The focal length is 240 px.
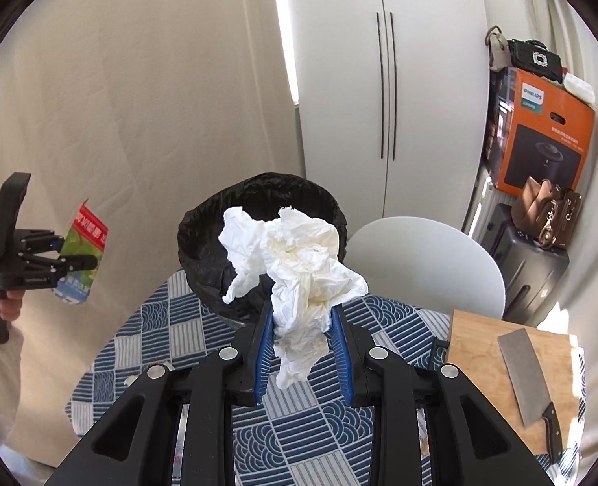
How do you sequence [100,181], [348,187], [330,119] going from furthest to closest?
[348,187]
[330,119]
[100,181]

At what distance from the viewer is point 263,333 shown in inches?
3.66

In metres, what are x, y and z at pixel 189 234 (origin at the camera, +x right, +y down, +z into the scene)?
(-0.169, -0.014, 0.348)

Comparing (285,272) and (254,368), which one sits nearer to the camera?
(254,368)

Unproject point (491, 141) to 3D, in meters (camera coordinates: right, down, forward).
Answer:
(0.907, -0.487, 0.799)

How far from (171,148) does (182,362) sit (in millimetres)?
601

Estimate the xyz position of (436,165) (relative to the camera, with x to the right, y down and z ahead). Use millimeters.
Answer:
(703, -400, 1053)

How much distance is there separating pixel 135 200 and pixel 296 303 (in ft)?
2.185

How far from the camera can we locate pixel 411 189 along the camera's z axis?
3.962 ft

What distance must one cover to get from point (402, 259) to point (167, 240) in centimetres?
68.9

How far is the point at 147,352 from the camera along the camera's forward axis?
368mm

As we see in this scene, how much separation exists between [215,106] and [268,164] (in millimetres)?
430

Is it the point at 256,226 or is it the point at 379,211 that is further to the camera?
the point at 379,211

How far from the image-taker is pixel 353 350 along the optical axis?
0.263 feet

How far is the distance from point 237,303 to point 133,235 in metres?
0.541

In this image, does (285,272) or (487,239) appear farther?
(487,239)

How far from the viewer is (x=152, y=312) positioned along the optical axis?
0.445 metres

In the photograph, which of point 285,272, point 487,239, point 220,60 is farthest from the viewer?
point 487,239

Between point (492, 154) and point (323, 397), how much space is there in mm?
1159

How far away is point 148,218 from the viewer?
2.041 ft

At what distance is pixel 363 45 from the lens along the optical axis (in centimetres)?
82.9

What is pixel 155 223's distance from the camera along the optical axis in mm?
650

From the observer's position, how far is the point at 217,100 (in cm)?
72.7
